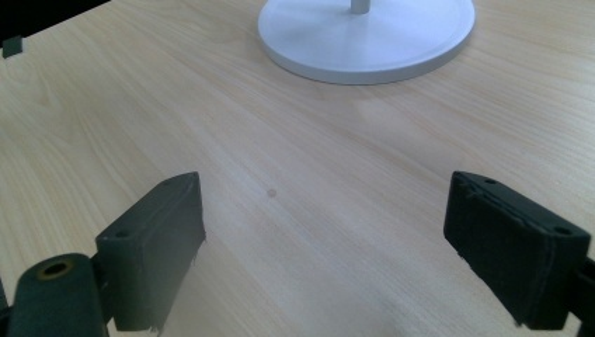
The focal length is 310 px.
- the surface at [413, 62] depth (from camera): 0.244 m
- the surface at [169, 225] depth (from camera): 0.076 m
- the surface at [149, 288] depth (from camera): 0.067 m
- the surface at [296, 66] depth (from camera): 0.264 m
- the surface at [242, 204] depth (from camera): 0.195 m
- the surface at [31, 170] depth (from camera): 0.235 m
